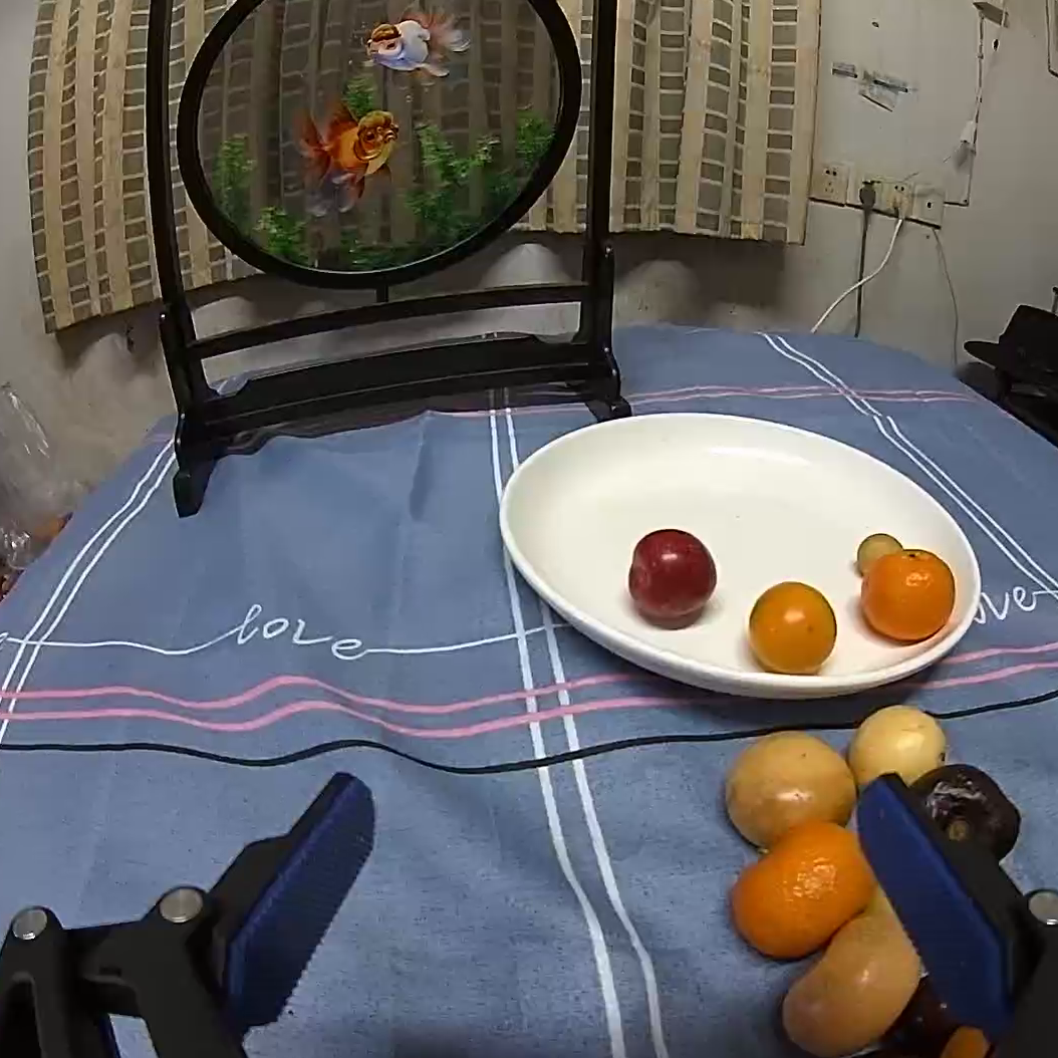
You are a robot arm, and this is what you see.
Measured against the red fruit at [672, 566], does the smooth orange fruit at [905, 597] sit left or right in the frame?
right
In camera terms, the target is the red fruit at [672, 566]: what left/right, up/down and forward/back move should the white oval plate at [783, 502] make to get there?
82 millimetres left; 48 millimetres down; 113 millimetres back
quick depth q: does the smooth orange fruit at [905, 597] need to go farther from the cam or closer to the cam to get to the white oval plate at [783, 502]?
farther
is the red fruit at [672, 566] less than 49 millimetres across
True or false?
true
